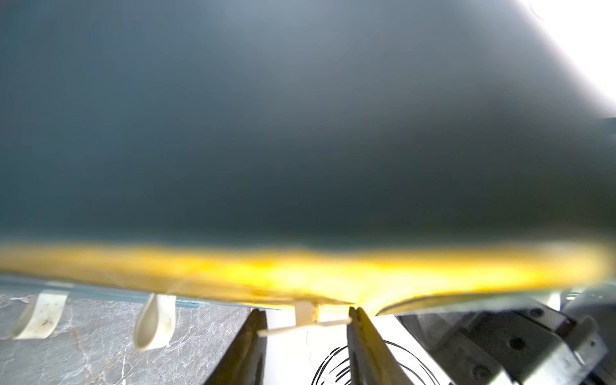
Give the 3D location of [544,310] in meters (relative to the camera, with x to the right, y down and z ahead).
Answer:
(0.123, 0.056, 0.110)

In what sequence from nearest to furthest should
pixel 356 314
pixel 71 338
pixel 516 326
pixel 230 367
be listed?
pixel 230 367 → pixel 356 314 → pixel 516 326 → pixel 71 338

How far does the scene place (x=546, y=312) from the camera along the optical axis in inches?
4.31

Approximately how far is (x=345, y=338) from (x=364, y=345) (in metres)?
0.535

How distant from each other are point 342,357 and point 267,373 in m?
0.186

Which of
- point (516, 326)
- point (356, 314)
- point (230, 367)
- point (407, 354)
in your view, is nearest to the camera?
point (230, 367)

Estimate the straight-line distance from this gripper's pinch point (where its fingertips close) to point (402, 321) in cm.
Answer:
7.5

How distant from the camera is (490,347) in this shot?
108 millimetres

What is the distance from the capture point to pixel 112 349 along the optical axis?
190mm

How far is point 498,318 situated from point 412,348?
1.558 ft

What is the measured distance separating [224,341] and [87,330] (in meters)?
0.221

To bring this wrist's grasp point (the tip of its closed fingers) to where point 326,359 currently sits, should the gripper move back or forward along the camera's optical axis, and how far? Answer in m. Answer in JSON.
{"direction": "forward", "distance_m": 0.414}

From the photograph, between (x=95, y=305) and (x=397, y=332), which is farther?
(x=397, y=332)

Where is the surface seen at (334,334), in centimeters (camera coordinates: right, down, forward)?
(6.9, 31.8, 52.6)

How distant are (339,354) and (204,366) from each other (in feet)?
1.077

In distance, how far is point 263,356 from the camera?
0.274 feet

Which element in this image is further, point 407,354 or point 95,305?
point 407,354

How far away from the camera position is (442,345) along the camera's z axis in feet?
0.387

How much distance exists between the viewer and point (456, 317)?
4.76 inches

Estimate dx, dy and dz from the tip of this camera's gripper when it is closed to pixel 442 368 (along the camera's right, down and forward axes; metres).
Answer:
(0.070, 0.033, 0.016)

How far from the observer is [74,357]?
16.5cm

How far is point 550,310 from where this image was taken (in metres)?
0.110

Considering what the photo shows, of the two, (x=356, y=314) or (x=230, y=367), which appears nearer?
(x=230, y=367)

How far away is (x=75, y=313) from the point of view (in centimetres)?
16.6

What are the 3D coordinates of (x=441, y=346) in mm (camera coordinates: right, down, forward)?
(74, 78, 118)

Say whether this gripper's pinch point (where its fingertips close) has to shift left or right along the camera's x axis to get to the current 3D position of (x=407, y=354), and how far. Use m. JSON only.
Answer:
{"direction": "right", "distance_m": 0.229}
